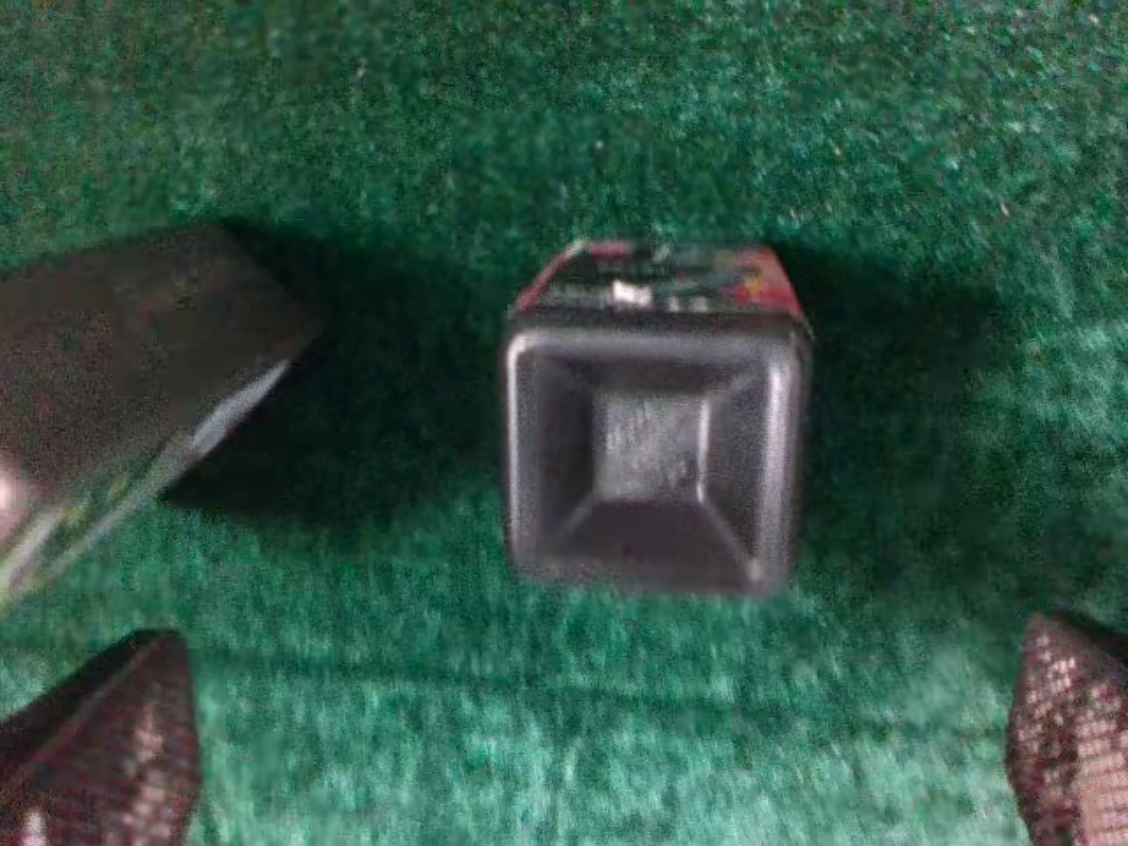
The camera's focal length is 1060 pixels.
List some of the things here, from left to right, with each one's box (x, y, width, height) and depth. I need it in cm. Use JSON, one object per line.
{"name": "black box", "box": [0, 226, 315, 379], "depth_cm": 15.5}
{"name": "black box", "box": [504, 241, 307, 353], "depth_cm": 14.0}

